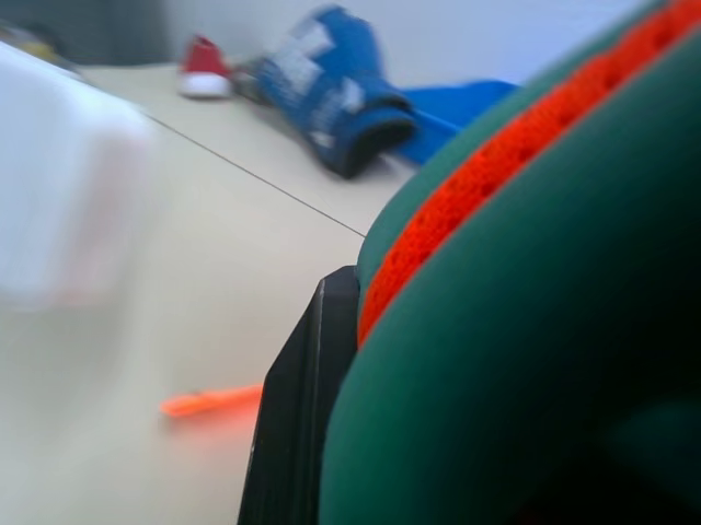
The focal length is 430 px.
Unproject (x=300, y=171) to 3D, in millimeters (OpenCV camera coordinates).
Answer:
(-38, -79, 374)

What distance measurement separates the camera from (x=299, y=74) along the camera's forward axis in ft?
1.347

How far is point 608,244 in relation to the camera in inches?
1.90

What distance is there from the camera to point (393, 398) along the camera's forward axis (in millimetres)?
56

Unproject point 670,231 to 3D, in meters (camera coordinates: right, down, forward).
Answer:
(0.036, -0.003, 0.047)

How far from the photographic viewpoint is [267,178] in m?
0.358

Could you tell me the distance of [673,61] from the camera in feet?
0.149

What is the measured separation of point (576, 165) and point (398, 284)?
28 millimetres

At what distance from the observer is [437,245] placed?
60mm

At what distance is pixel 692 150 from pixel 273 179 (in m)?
0.331

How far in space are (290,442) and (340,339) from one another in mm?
16

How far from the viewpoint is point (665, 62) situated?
4.6cm

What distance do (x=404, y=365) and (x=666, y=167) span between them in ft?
0.122

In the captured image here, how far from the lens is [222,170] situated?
0.369 m

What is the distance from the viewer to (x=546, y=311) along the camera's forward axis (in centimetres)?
5.1

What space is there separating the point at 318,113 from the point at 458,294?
14.38 inches

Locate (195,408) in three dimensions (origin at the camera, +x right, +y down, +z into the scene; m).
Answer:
(-0.057, 0.056, 0.165)
